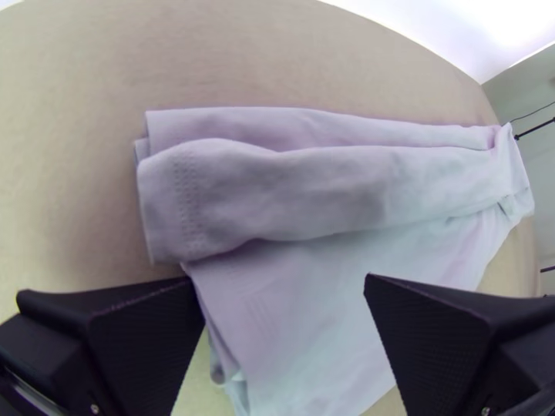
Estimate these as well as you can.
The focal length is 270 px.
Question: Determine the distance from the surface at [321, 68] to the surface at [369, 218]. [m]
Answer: 0.125 m

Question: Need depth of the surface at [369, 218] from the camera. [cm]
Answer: 14.5 cm

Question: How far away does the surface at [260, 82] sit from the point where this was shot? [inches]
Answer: 6.0 in

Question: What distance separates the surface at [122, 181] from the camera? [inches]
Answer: 4.1 in

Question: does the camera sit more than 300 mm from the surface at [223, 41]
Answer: no

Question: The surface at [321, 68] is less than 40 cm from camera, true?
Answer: yes

